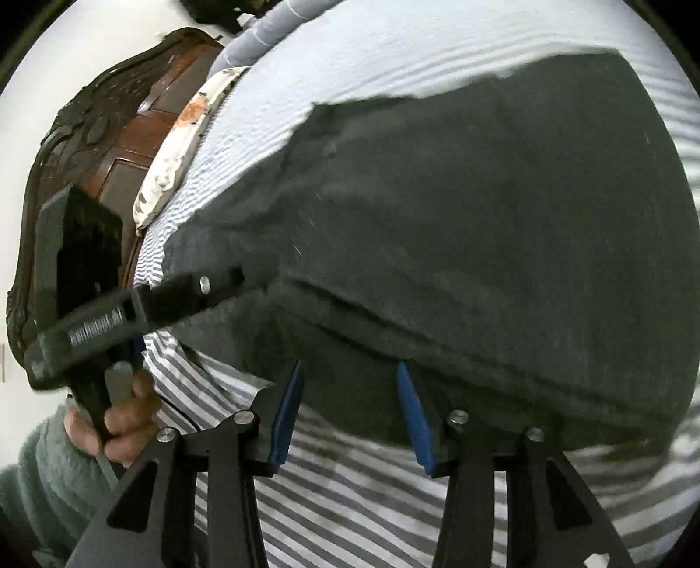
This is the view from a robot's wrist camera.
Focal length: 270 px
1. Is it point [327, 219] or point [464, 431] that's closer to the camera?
Point [464, 431], by the look of it.
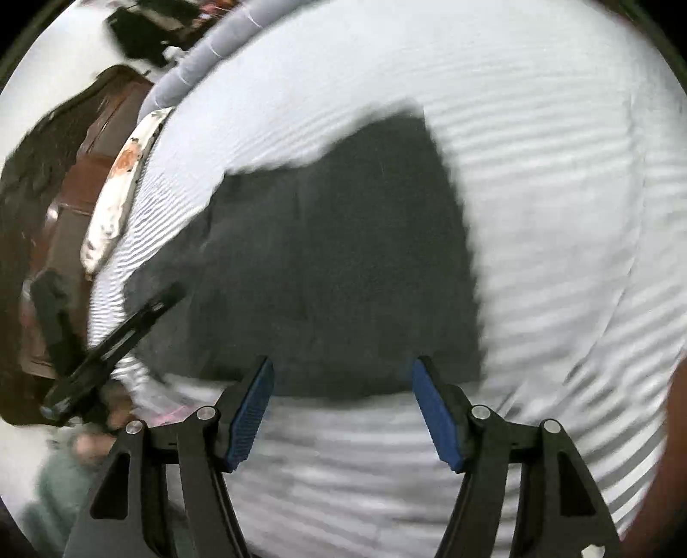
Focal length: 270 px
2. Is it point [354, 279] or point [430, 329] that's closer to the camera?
Point [430, 329], by the look of it.
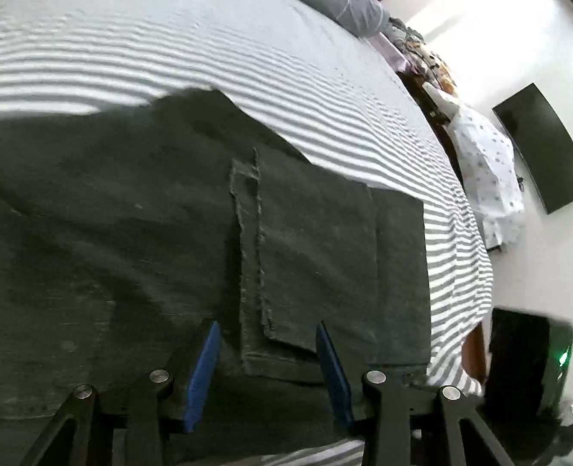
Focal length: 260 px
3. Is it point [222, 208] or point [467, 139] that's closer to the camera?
Point [222, 208], by the look of it.
